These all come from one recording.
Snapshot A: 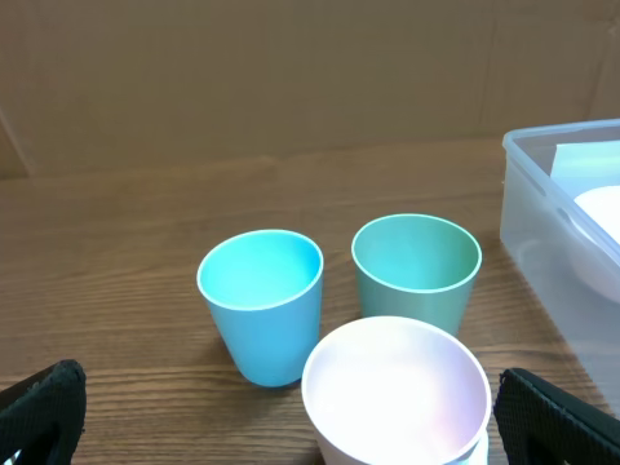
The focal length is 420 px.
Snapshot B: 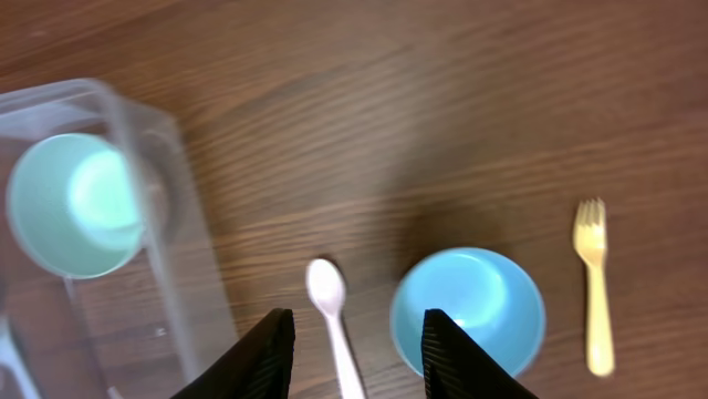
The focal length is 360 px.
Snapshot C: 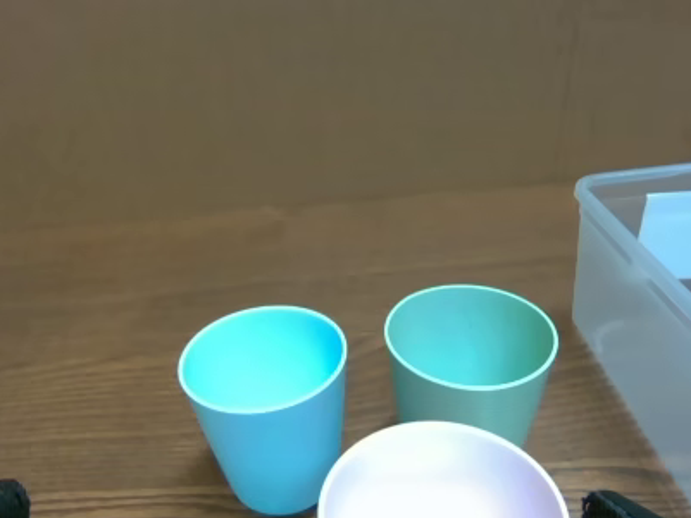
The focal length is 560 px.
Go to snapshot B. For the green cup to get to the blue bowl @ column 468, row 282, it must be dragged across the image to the right.
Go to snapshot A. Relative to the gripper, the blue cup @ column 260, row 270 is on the left.
